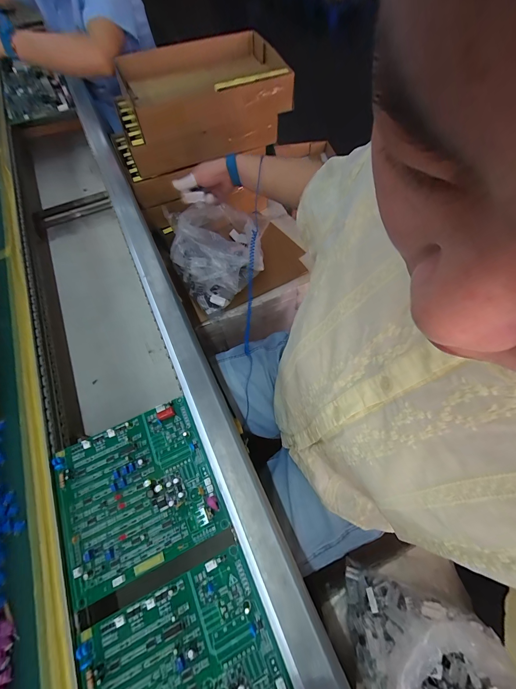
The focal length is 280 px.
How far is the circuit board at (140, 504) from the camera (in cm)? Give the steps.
Edge pixels: (62, 538), (212, 471)
Actual size ≈ 20.8 cm
Apparent size = √((212 − 62)² + (538 − 471)²) = 164 px
Depth = focal length × actual size ÷ apparent size = 280 × 20.8 ÷ 164 = 35.5 cm
